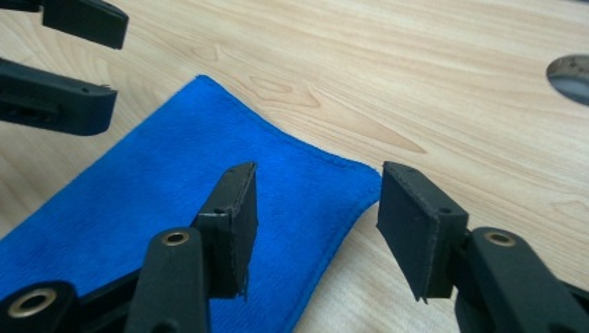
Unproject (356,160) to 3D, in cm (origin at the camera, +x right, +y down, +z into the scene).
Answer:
(3.6, -0.3, 17.4)

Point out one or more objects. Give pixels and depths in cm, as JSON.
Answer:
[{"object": "cloth", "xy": [160, 181], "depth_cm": 17.8}]

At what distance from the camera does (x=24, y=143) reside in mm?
216

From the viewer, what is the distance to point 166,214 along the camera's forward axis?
6.54 inches

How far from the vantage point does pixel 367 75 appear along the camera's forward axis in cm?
21.1

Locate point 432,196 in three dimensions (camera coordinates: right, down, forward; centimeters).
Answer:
(3.6, 0.8, 7.7)

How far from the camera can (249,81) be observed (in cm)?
22.3

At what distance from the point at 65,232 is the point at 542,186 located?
255 mm

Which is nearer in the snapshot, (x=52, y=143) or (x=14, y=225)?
(x=14, y=225)

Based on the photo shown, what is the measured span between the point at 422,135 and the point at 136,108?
0.651ft

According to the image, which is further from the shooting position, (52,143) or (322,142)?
(52,143)

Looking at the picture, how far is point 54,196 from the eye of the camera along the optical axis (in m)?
0.180

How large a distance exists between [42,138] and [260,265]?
19.3 cm

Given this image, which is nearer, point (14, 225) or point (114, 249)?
point (114, 249)

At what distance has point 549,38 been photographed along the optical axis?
211 mm

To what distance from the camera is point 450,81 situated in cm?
20.0

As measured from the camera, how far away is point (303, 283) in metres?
0.138

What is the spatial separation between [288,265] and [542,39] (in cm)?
23.4
